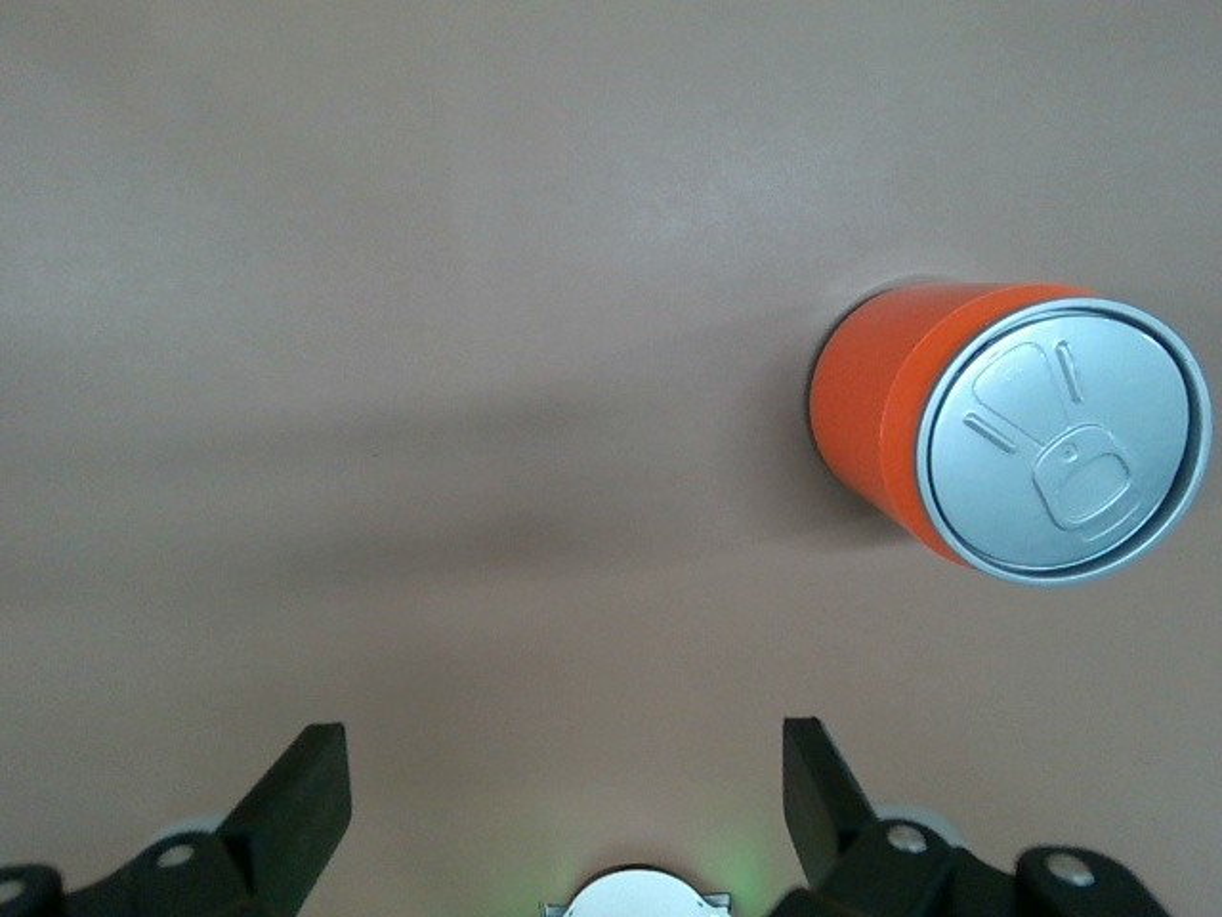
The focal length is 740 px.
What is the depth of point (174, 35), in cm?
54.1
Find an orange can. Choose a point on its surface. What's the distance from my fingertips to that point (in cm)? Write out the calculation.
Where the fingertips would meet: at (567, 730), depth ≈ 16.4 cm
Orange can: at (1020, 421), depth ≈ 40.0 cm
Ahead = object depth - fingertip depth = 40.0 - 16.4 = 23.6 cm
Right of the fingertips ≈ 23.1 cm
Down from the fingertips ≈ -8.2 cm
Total distance = √(ahead² + right² + down²) = √(23.6² + 23.1² + (-8.2)²) = 34.0 cm
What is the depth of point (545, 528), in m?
0.632
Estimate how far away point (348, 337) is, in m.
0.593
